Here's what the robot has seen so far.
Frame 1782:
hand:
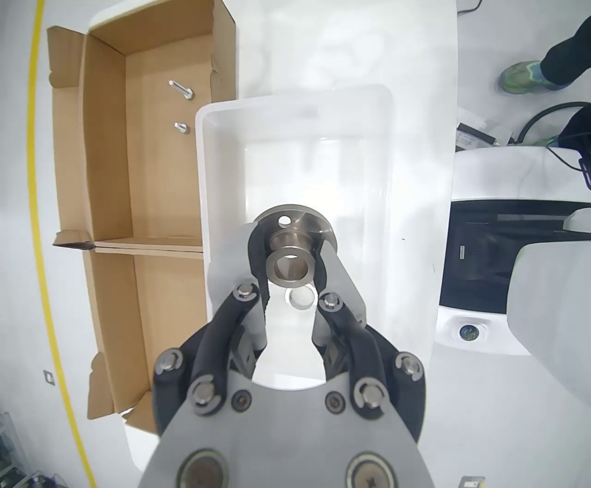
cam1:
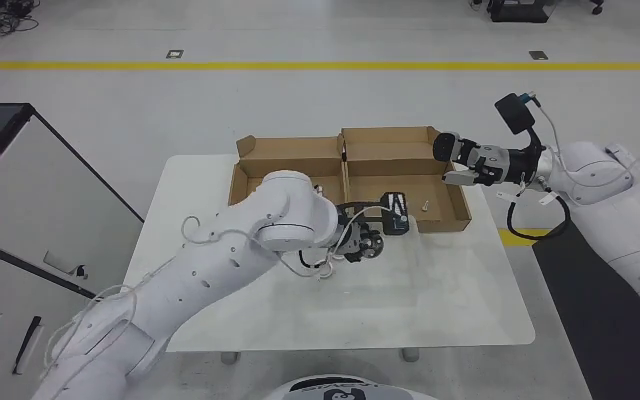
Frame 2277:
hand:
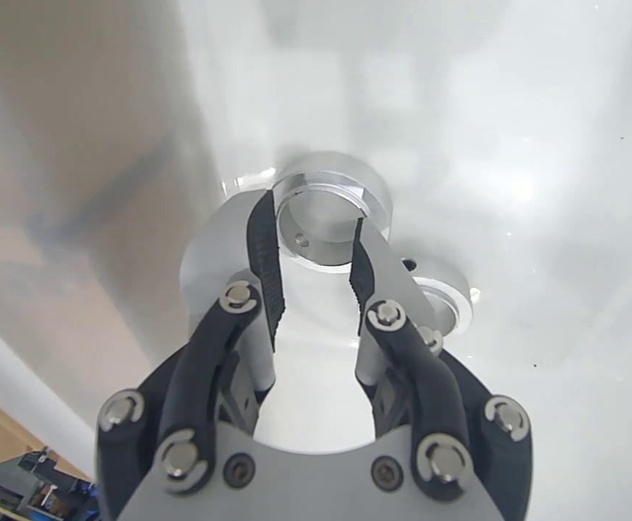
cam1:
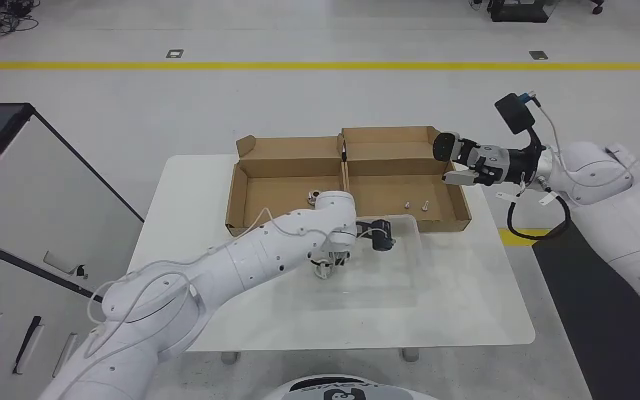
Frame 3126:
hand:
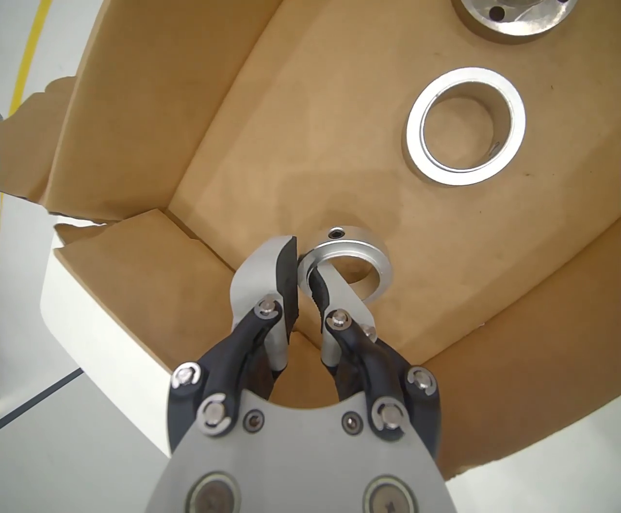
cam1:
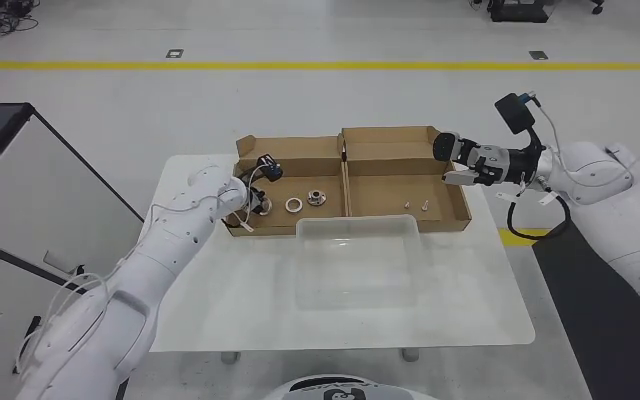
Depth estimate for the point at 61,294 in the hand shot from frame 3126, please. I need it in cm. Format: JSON {"estimate_cm": 23.5}
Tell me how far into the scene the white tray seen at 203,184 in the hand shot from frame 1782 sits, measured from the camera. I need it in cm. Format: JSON {"estimate_cm": 23.9}
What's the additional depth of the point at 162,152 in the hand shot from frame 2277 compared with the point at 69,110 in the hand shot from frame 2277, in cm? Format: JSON {"estimate_cm": 3.7}
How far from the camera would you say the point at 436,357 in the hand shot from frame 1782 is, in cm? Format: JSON {"estimate_cm": 94.5}
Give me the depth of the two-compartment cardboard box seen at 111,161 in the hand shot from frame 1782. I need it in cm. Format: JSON {"estimate_cm": 34.5}
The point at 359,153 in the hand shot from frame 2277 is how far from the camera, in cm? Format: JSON {"estimate_cm": 12.3}
